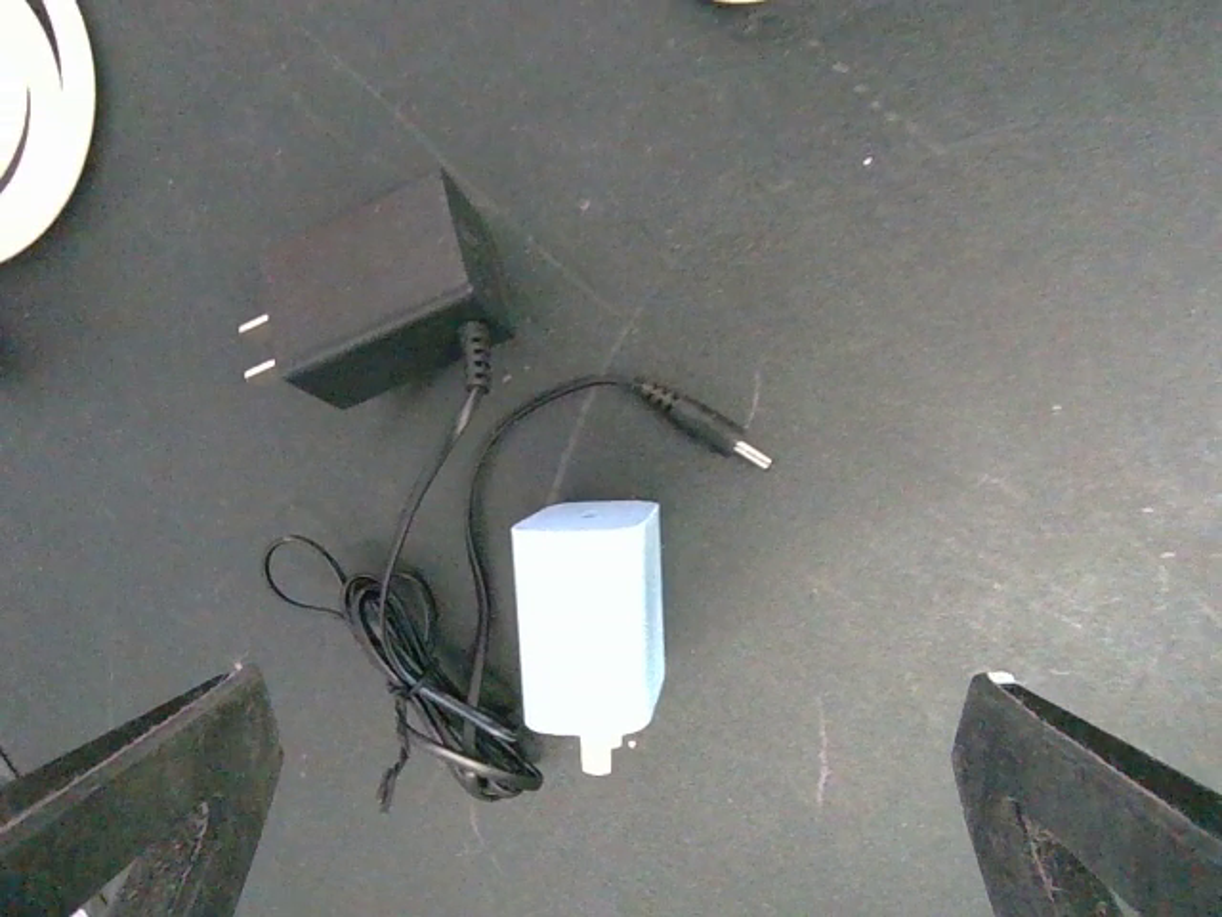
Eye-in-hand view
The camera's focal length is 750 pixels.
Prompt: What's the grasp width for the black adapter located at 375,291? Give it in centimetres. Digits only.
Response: 3.8

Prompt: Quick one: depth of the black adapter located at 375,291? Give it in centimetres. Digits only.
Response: 16.0

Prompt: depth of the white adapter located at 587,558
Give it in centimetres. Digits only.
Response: 14.6

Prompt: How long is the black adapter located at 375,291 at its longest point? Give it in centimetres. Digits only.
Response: 5.6

